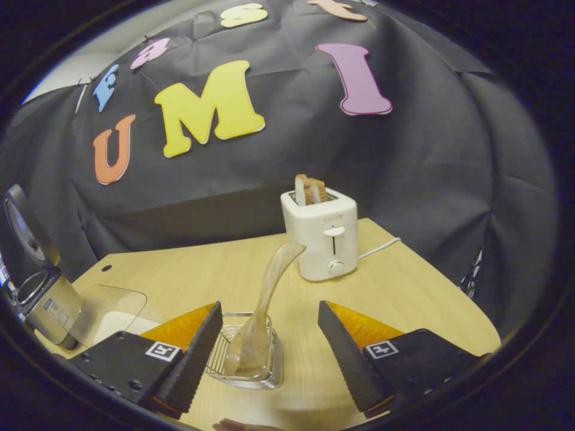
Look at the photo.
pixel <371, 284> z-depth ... 323 mm.
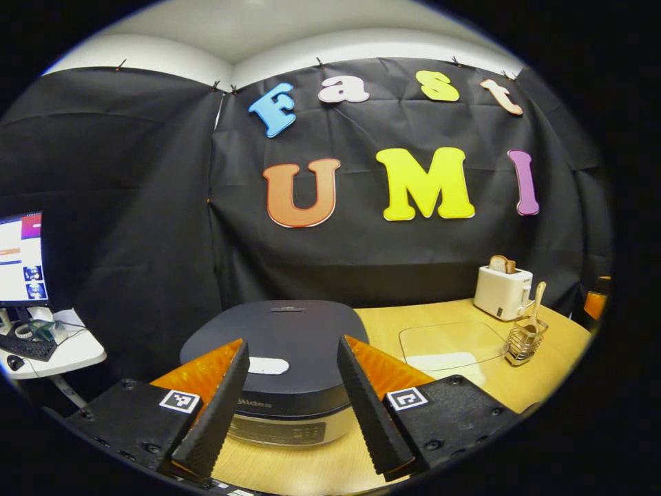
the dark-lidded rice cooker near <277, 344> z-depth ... 202 mm.
